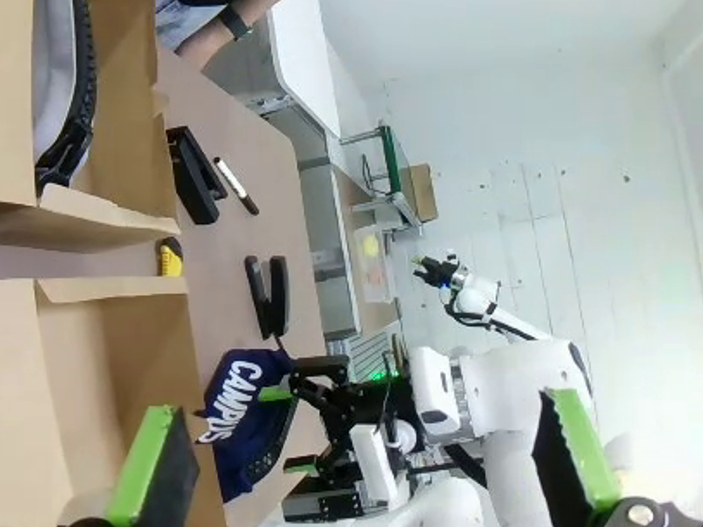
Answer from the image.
> How much is the distance from the spot at pixel column 634, row 377 to the spot at pixel column 577, row 76?
[A] 5 feet
[B] 3 feet
[C] 11 feet
[D] 1 foot
[A] 5 feet
> Estimate the distance between the camera and the spot at pixel column 389, row 90.
[A] 11 feet
[B] 6 feet
[C] 22 feet
[D] 3 feet
[A] 11 feet
> what depth is the spot at pixel column 527, row 45 at
[A] 22 feet
[B] 32 feet
[C] 10 feet
[D] 15 feet
[C] 10 feet
> Checking: how far is the spot at pixel column 242, row 398 from my camera right now?
[A] 2 feet
[B] 4 feet
[C] 1 foot
[D] 6 feet
[A] 2 feet
